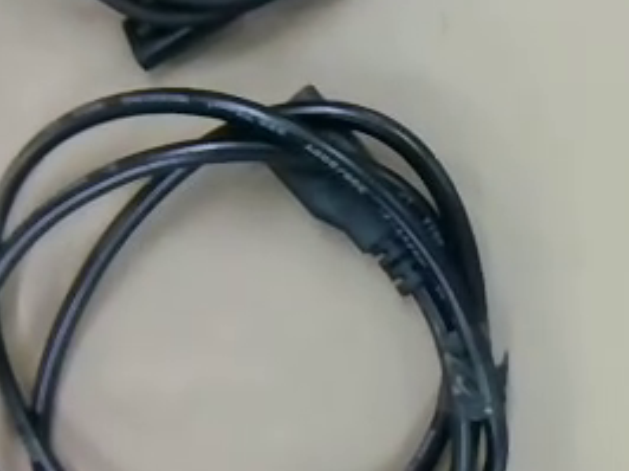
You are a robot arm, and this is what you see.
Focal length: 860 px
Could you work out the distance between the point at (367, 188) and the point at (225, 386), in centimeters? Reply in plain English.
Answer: The actual distance between the point at (367, 188) and the point at (225, 386) is close to 7.6 centimeters.
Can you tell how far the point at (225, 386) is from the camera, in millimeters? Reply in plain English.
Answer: Along the camera's viewing axis, the point at (225, 386) is 247 millimeters out.
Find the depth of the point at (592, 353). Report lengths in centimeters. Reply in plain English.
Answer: Along the camera's viewing axis, the point at (592, 353) is 23.1 centimeters out.
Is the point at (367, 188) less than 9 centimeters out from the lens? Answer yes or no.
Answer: No.
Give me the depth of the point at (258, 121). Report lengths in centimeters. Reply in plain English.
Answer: In this image, the depth of the point at (258, 121) is roughly 21.0 centimeters.
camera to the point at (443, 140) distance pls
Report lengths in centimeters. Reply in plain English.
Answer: Relative to the camera, the point at (443, 140) sits at a depth of 23.4 centimeters.
